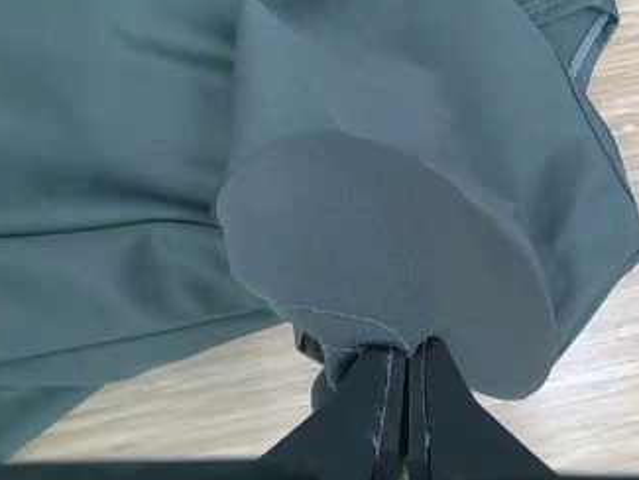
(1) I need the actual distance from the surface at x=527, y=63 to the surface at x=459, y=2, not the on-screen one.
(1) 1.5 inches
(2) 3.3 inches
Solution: (1) 1.5 inches
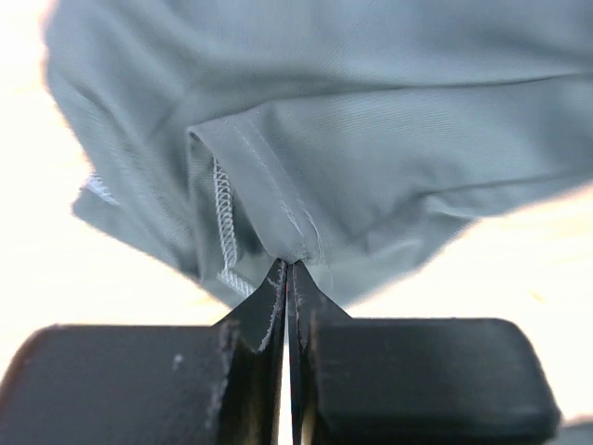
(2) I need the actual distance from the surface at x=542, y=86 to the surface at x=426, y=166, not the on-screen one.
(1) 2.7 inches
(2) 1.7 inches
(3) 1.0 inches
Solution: (1) 2.7 inches
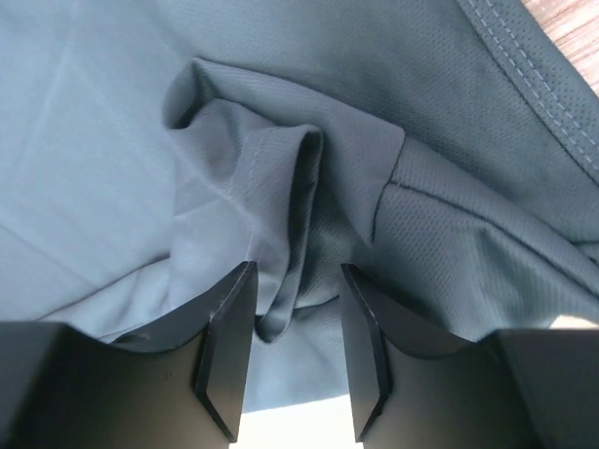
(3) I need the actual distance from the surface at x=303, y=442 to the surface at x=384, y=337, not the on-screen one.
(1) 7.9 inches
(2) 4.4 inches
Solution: (1) 7.9 inches
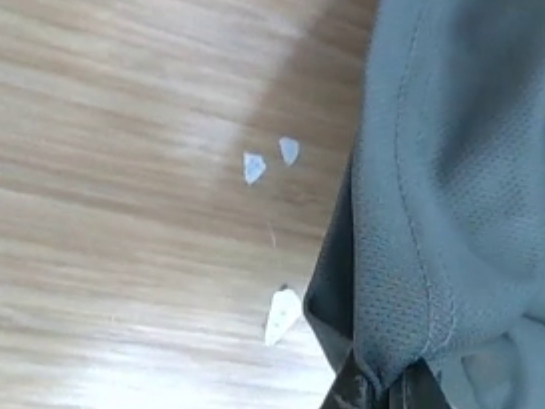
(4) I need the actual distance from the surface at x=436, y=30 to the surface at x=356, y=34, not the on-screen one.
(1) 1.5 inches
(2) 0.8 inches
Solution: (2) 0.8 inches
